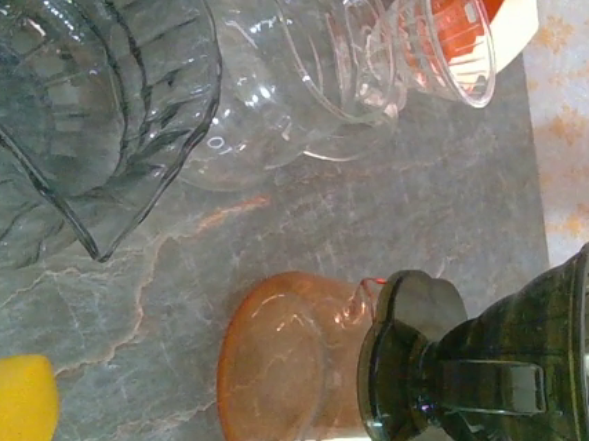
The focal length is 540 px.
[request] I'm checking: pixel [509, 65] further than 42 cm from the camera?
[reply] yes
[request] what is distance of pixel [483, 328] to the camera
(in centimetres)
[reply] 19.3 cm
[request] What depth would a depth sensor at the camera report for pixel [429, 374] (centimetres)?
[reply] 21.3 cm
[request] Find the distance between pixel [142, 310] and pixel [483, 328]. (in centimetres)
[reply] 14.0 cm
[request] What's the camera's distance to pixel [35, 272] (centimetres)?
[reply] 20.6 cm
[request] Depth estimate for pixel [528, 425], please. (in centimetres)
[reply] 16.3 cm
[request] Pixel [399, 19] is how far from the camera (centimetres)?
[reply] 33.0 cm
